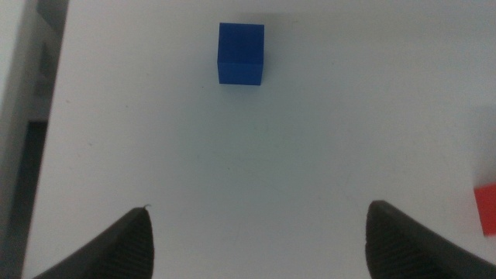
tool tip to the blue cube located at (240, 53) (cm) = 28.2
